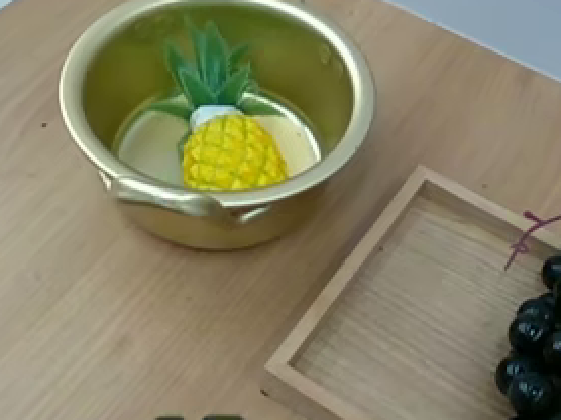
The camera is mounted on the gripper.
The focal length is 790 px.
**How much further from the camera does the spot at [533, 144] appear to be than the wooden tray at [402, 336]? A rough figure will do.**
The spot at [533, 144] is farther by 10 cm.

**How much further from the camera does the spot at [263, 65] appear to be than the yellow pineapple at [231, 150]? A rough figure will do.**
The spot at [263, 65] is farther by 8 cm.

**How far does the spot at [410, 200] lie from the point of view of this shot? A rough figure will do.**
The depth is 44 cm.

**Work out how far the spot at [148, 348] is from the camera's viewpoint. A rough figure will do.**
Estimated at 40 cm.

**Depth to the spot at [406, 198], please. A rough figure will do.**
44 cm or so.

